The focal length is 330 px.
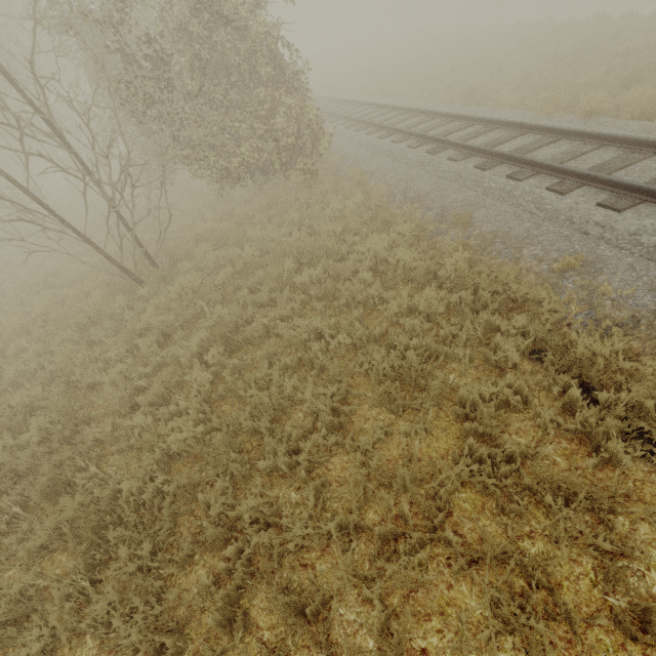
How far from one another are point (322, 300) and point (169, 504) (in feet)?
13.5

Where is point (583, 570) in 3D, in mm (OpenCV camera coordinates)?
(2190, 2076, 2809)

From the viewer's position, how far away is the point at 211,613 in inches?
127

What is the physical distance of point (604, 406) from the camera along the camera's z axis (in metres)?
3.60

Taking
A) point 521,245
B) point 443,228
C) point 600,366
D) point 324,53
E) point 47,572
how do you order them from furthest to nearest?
point 324,53
point 443,228
point 521,245
point 47,572
point 600,366

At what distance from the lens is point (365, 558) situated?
327 cm

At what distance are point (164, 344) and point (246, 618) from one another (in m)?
5.09

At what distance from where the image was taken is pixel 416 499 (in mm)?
3527

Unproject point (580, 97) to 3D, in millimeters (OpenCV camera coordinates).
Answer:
(7282, -6632, 9453)

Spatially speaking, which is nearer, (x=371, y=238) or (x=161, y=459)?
(x=161, y=459)

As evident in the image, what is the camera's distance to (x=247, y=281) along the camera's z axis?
7.11 meters

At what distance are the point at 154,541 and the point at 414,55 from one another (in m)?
32.8

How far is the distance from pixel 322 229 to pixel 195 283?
3093 mm

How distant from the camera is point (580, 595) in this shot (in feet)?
8.89

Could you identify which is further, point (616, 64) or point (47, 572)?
point (616, 64)

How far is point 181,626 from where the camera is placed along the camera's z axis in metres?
3.21

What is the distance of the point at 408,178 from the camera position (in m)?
8.43

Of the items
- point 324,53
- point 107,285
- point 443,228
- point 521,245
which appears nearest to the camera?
point 521,245

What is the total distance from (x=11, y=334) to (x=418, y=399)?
31.0 ft

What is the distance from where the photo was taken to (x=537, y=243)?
5254 millimetres

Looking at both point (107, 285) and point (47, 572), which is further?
point (107, 285)

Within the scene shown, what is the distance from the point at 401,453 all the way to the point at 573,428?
177 centimetres

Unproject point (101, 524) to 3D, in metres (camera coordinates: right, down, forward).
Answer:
(-2.54, 2.21, 3.69)
